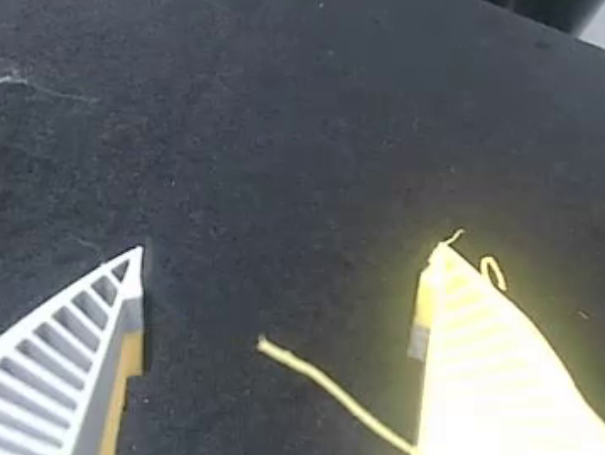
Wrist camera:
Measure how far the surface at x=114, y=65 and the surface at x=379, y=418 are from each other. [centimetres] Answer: Roughly 16.5 cm
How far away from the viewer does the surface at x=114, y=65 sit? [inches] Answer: Roughly 11.6 in
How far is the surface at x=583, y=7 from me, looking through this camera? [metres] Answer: Roughly 1.892 m
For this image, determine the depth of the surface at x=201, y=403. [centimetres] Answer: Roughly 22.2 cm
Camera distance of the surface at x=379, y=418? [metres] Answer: Roughly 0.238 m
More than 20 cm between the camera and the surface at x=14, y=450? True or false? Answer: False
